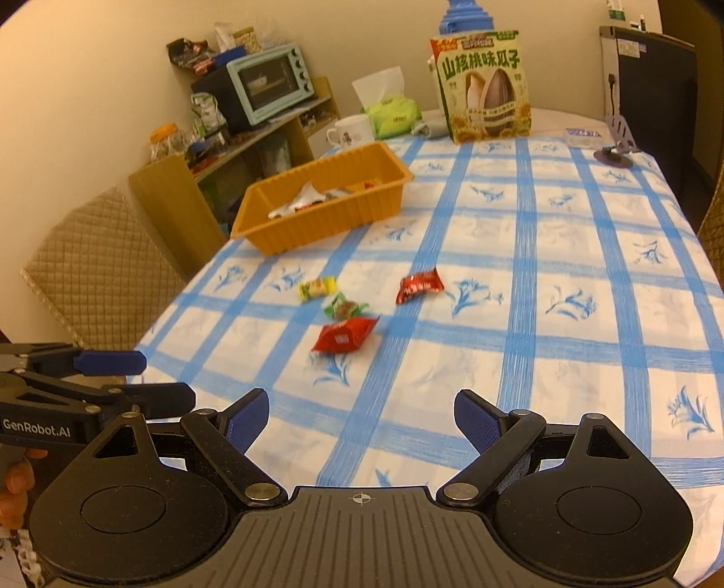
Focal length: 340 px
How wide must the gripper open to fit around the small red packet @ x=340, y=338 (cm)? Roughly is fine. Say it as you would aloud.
Three centimetres.
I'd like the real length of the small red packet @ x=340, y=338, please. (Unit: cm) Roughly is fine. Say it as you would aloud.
Six centimetres.
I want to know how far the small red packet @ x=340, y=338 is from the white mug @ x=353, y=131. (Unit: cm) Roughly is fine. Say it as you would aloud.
Fifty-seven centimetres.
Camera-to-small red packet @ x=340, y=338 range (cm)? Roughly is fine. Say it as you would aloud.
Thirty-two centimetres.
